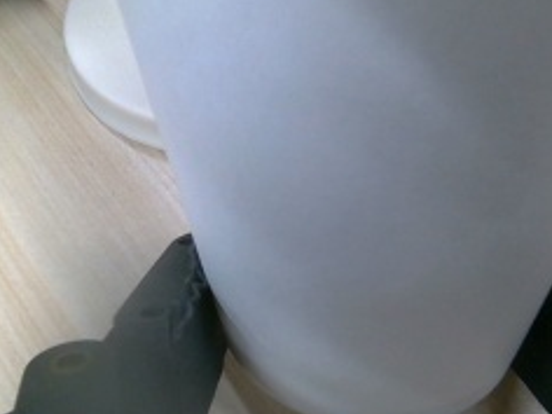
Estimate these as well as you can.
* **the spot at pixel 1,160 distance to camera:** 14 cm
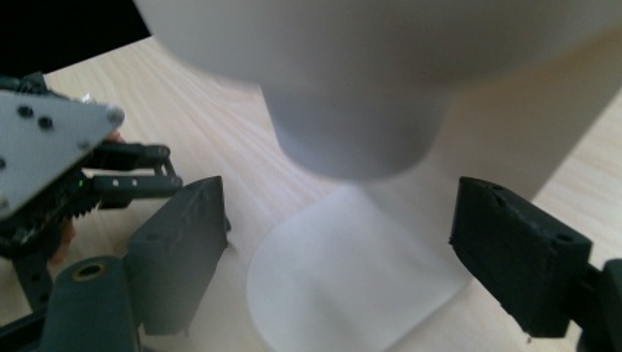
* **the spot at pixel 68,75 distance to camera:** 39 cm
